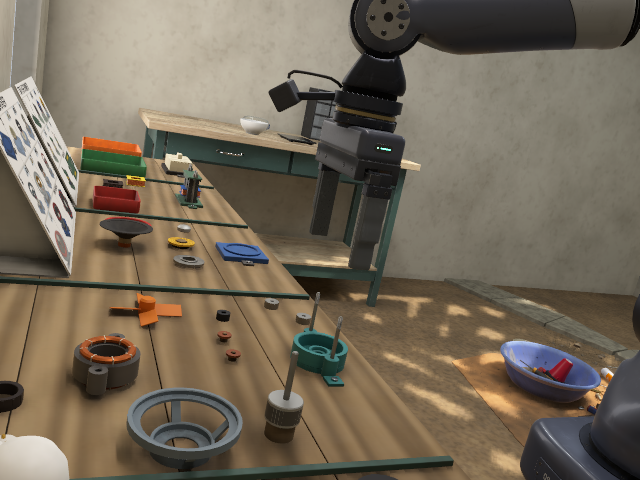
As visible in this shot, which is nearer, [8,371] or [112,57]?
[8,371]

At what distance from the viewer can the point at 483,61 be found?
13.274 feet

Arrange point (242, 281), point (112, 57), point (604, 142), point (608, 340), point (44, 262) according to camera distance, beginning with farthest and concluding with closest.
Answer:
point (604, 142)
point (608, 340)
point (112, 57)
point (242, 281)
point (44, 262)

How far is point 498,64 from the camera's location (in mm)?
4094

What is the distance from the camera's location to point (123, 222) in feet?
4.092

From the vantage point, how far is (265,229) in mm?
3851

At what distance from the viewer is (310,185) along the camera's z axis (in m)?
3.870

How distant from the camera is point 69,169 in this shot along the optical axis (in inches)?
63.22

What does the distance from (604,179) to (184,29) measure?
3431 mm

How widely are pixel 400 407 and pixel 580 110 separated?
14.040 feet

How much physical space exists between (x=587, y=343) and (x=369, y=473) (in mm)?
3486

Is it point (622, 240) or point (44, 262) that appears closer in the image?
point (44, 262)

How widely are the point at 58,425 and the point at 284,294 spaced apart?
1.780ft

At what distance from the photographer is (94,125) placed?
3308mm

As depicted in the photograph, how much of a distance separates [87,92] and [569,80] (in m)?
3.316

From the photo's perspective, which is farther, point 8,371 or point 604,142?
point 604,142

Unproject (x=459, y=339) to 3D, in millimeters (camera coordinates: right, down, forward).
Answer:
(791, 565, 3353)

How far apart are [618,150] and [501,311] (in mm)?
1788

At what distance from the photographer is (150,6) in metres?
3.230

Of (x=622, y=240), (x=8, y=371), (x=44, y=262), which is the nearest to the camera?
(x=8, y=371)

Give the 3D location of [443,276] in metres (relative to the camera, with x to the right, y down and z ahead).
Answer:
(0.933, 0.276, 4.467)

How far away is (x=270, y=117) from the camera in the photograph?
364.4 cm

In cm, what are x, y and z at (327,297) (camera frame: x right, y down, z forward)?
(4.6, 35.0, 360.2)
